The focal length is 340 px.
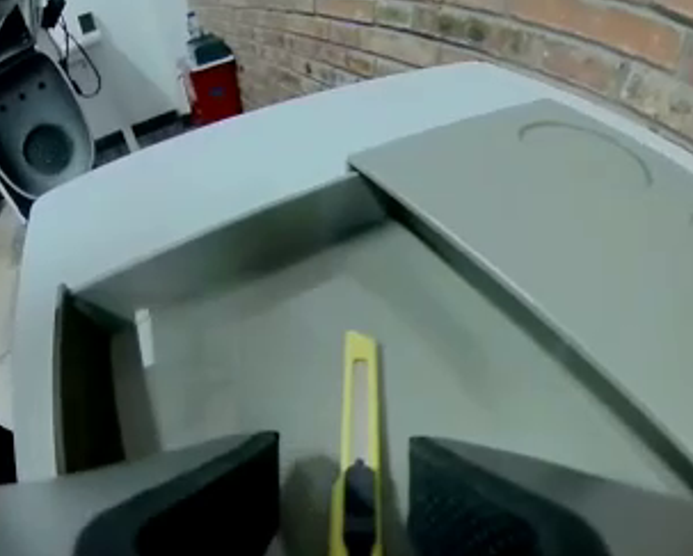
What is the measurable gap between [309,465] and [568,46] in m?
0.500

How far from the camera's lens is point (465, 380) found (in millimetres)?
132

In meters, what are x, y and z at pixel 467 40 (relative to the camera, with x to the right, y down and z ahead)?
(0.186, -0.362, 0.442)

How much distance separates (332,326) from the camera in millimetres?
155

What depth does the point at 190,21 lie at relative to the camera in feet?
4.228

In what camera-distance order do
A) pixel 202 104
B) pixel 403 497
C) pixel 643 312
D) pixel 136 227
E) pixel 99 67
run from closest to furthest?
pixel 643 312 → pixel 403 497 → pixel 136 227 → pixel 202 104 → pixel 99 67

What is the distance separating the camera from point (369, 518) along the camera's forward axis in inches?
4.44

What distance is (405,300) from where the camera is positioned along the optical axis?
16.0cm

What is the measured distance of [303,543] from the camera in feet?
0.332

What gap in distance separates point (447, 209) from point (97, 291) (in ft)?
0.519

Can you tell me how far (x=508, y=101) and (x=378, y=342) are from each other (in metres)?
0.337

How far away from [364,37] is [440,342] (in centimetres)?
70.9

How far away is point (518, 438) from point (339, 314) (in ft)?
0.296

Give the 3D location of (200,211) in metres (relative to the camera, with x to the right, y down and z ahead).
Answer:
(-0.099, -0.044, 0.221)

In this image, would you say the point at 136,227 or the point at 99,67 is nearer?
the point at 136,227

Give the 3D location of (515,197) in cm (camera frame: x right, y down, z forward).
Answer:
(7.5, -3.5, 14.0)

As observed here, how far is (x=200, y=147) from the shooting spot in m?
0.284

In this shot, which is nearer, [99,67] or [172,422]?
[172,422]

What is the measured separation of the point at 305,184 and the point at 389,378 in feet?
0.502

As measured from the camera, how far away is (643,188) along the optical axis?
5.67 inches

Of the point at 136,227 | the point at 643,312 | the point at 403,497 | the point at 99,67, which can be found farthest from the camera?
the point at 99,67

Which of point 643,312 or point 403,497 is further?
point 403,497

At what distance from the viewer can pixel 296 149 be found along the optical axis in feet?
0.886
